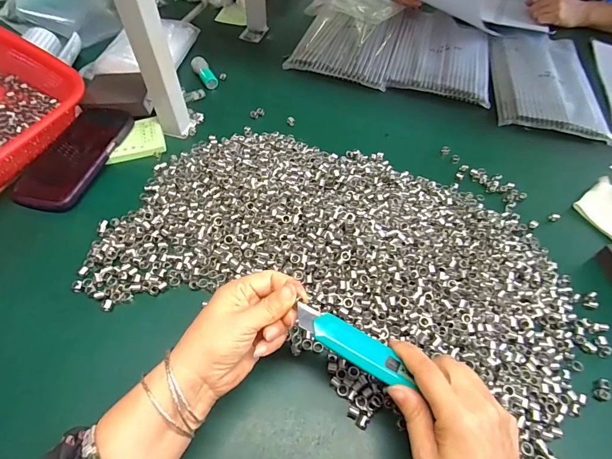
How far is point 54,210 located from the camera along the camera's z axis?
45.2 centimetres

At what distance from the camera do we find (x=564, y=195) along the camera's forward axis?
0.488 m

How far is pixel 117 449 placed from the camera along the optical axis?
9.72 inches

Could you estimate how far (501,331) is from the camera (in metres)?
0.357

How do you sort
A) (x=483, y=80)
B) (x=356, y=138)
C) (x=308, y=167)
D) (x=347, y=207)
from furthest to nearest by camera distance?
(x=483, y=80) → (x=356, y=138) → (x=308, y=167) → (x=347, y=207)

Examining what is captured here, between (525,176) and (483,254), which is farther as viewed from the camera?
(525,176)

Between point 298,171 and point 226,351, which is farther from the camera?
point 298,171

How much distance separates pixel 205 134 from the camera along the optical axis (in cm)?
54.8

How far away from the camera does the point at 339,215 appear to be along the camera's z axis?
0.414 metres

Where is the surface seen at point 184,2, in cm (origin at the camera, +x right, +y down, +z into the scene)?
(-26.4, -49.9, 81.6)

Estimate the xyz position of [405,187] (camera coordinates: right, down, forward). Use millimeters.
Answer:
(133, -56, 476)

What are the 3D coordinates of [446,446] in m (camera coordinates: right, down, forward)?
(0.091, 0.140, 0.228)

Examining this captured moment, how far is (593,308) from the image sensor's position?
38.5 centimetres

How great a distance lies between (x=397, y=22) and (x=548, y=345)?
702 mm

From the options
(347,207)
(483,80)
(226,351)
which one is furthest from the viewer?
(483,80)

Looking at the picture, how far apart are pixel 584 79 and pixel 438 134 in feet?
1.170

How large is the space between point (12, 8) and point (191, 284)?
74.1 cm

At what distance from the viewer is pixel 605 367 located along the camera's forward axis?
349 millimetres

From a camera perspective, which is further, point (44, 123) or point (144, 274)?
point (44, 123)

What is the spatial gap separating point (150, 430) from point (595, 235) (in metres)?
0.554

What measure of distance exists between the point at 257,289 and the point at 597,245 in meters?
0.450

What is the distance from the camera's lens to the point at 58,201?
17.64 inches

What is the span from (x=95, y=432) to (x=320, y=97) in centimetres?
53.2
